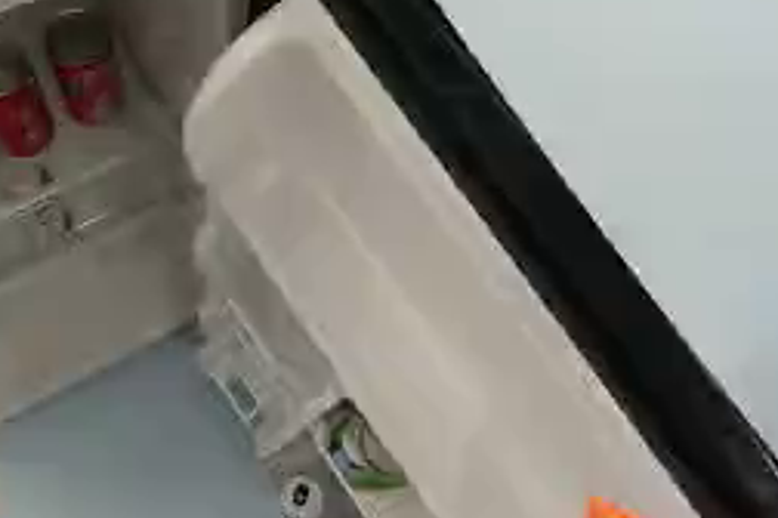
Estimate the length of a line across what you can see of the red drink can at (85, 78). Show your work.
Real size ≈ 9.9 cm
Endpoints: (75, 9), (92, 125)
Size in pixels = √((92 - 75)² + (125 - 9)²) = 117 px
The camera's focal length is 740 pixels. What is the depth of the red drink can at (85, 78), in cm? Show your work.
Distance = focal length × real size / size in pixels = 740 × 9.9 / 117 = 62.6 cm
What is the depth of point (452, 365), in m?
0.382
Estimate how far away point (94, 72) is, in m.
0.616
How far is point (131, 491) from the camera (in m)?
1.026
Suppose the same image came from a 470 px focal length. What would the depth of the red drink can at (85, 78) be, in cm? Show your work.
Distance = focal length × real size / size in pixels = 470 × 9.9 / 117 = 39.8 cm
